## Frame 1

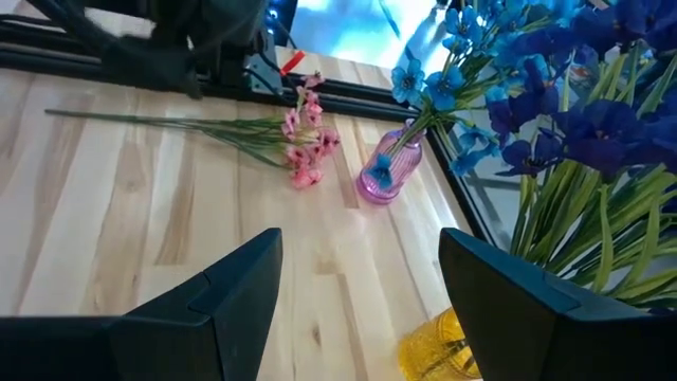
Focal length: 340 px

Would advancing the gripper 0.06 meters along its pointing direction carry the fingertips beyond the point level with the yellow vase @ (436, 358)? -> No.
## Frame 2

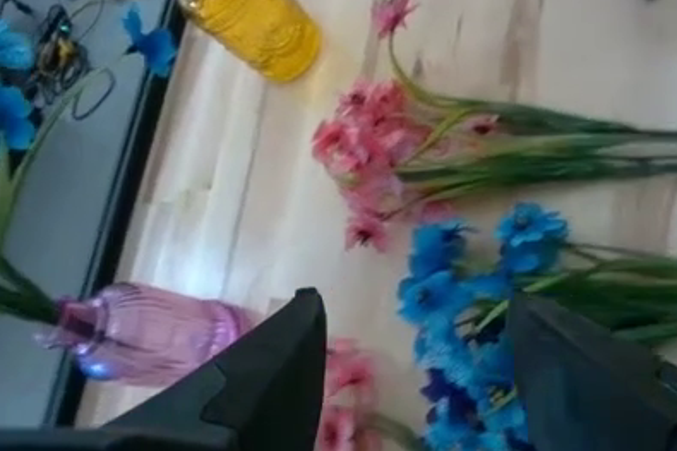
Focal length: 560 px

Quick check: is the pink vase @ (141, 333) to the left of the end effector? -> Yes.
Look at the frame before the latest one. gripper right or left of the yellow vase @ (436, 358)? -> Left.
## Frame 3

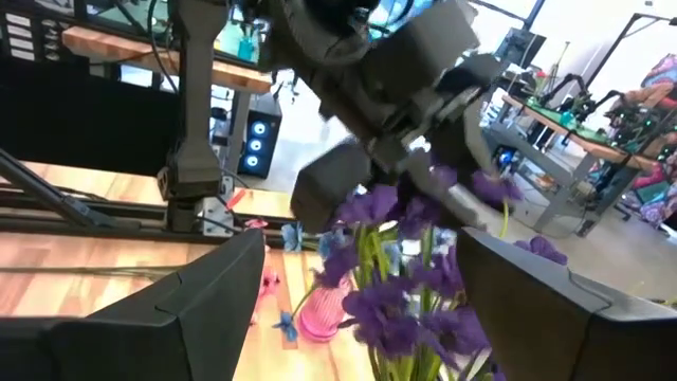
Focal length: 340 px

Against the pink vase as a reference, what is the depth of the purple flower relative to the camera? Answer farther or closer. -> Closer.
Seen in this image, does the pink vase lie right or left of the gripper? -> Left.
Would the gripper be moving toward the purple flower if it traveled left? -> No.
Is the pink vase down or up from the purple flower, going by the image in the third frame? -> Down.
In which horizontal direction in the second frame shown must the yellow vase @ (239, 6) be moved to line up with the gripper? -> Right.
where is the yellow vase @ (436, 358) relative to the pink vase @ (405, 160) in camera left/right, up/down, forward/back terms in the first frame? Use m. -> 0.004 meters to the right, 0.198 meters down and 0.127 meters back.
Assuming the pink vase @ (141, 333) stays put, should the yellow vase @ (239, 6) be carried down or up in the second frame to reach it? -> Down.
